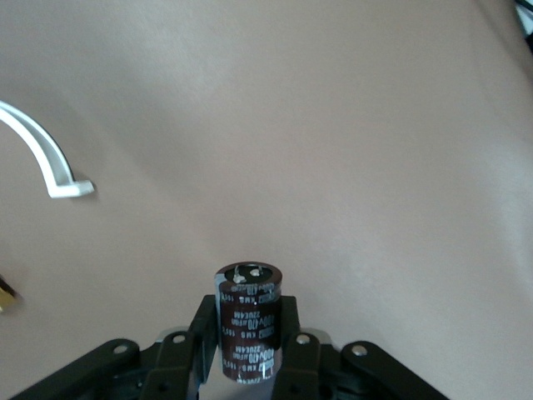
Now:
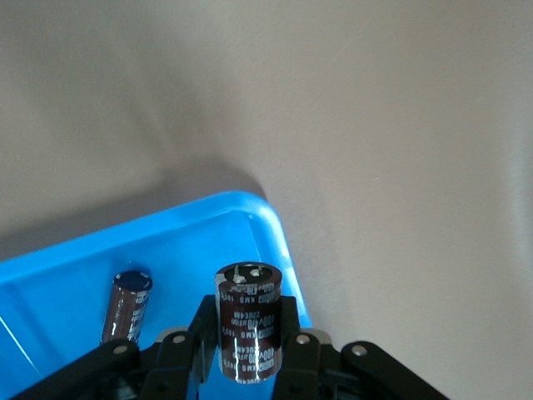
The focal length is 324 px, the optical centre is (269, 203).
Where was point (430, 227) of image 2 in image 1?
[480, 339]
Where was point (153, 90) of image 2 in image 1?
hidden
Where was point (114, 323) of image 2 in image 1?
out of view
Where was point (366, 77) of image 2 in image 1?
[397, 259]
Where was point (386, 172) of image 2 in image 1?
[430, 313]
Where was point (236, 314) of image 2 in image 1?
moved
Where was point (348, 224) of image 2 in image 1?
[413, 356]
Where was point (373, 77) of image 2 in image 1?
[401, 257]
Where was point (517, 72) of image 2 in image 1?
[509, 217]
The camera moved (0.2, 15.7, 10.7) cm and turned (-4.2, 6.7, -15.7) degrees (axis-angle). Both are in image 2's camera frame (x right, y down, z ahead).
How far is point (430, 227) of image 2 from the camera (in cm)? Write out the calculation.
In image 1: (480, 339)
Lens distortion: small
Without the rotation = (480, 339) rotated by (4.2, -6.7, 15.7) degrees = (388, 347)
Parallax in y = 347 − 227 = 120 px
Pixels from centre = 347 − 203 = 144 px
Depth = (focal length × move down − pixels from centre × move ahead) / parallax = (324 × 15.7 − 144 × 10.7) / 120 = (5086.8 − 1540.8) / 120 = 3546 / 120 = 29.6 cm
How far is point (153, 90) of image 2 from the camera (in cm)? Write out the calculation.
In image 1: hidden, so can't triangulate
Estimated depth ≈ 22.6 cm
